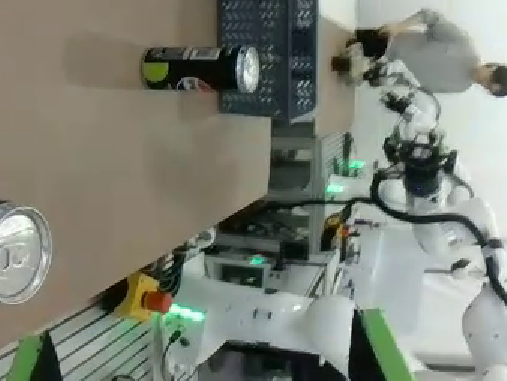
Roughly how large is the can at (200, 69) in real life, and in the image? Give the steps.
True size: about 14.7 cm
Endpoints: (143, 69), (260, 69)
Apparent size = 260 - 143 = 117 px
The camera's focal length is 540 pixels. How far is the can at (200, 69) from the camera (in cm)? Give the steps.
Distance from the camera = focal length * true size / apparent size = 540 * 14.7 / 117 = 67.8 cm
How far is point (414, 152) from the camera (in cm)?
102.2
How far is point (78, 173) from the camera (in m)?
0.570
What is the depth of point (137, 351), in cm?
101.1
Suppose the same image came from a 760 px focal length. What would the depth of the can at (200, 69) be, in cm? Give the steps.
Distance from the camera = focal length * true size / apparent size = 760 * 14.7 / 117 = 95.5 cm
